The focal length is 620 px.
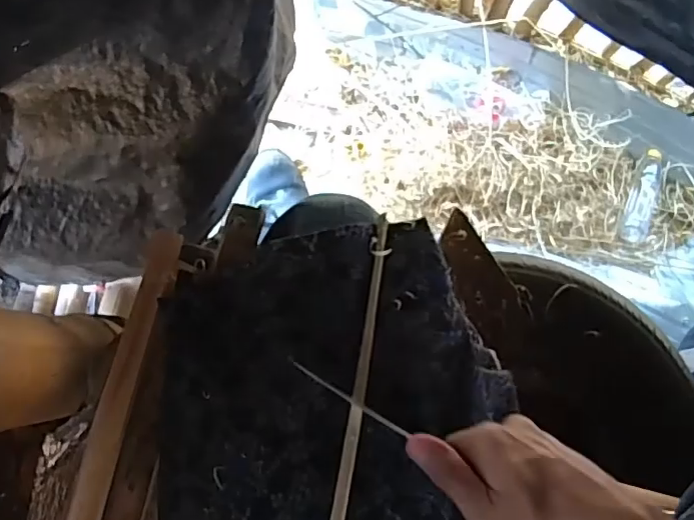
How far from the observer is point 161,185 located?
0.679 meters

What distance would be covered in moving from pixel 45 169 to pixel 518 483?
628 mm

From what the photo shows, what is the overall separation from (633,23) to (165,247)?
525mm

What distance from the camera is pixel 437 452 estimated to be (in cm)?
32.4

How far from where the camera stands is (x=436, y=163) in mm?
991

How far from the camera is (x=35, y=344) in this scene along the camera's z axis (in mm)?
332

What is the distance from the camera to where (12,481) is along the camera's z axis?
1.537 feet

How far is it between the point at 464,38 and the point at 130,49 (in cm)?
71.2

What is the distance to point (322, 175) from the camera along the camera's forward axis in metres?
1.055

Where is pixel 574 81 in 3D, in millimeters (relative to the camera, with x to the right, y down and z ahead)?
(420, -340, 1054)

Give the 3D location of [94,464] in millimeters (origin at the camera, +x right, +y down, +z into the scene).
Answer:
(-192, 152, 421)

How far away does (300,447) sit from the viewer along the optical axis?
13.60 inches

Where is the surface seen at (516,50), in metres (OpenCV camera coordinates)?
(0.318, -0.400, 1.081)

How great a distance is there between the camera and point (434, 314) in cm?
41.1

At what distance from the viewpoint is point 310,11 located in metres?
1.099
